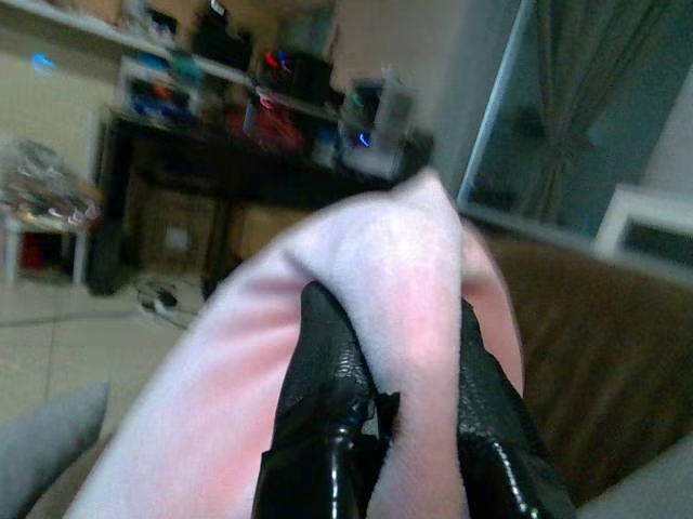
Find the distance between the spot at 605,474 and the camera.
463 mm

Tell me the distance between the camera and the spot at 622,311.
544 mm

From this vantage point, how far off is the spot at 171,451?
104 mm

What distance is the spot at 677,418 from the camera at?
451 mm

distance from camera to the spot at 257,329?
118 mm

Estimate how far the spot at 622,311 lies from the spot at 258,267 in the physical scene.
557 mm

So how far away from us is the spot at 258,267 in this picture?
126 mm

